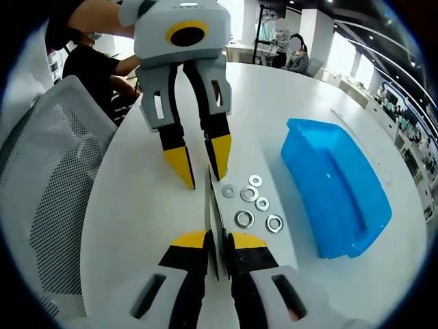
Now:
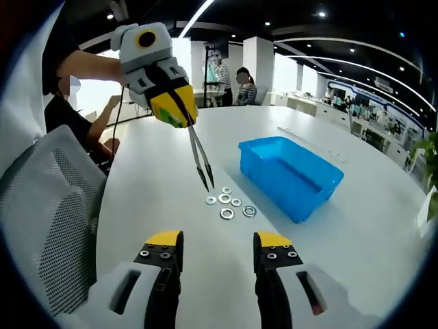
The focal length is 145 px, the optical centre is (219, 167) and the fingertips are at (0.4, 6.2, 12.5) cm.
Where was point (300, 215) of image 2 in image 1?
[331, 252]
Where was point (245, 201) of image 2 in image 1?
[274, 205]
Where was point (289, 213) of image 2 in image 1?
[321, 243]
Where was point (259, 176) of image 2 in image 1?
[301, 171]
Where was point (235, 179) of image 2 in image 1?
[270, 167]
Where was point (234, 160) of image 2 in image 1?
[277, 139]
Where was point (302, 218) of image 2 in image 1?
[332, 255]
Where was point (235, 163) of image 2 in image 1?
[276, 144]
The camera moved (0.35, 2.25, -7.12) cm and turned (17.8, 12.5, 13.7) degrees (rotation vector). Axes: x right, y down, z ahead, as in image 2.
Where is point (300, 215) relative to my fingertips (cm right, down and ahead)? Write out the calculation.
Match in image 1: (331, 252)
Lens distortion: too large to triangulate
Depth by eye ≈ 15.8 cm
Right of the camera ≈ 10.3 cm
Down from the camera ≈ 6.1 cm
Offset = (right, down, depth) − fingertips = (10.3, 6.1, 15.8) − (0.4, 6.2, 12.5) = (9.9, -0.1, 3.3) cm
Between the fingers? no
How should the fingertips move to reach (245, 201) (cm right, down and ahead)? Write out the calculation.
Match in image 1: (274, 205)
Lens distortion: small
With the camera's turn undone = (274, 205) rotated by (-17.8, -12.5, -13.7) degrees = (258, 242)
Shift in y = 242 − 201 = 41 px
Pixels from centre = 242 − 167 = 75 px
Depth = (focal length × move down − pixels from centre × move ahead) / shift = (145 × 2.25 − 75 × (-7.12)) / 41 = (326.25 − (-534)) / 41 = 860.25 / 41 = 21.0 cm
Right of the camera = (x − centre x) × depth / focal length = (245 − 219) × 21.0 / 145 = 3.8 cm
Down from the camera = (y − centre y) × depth / focal length = (201 − 167) × 21.0 / 145 = 4.9 cm
Offset = (right, down, depth) − fingertips = (3.8, 4.9, 21.0) − (0.4, 6.2, 12.5) = (3.4, -1.3, 8.5) cm
Between the fingers? no
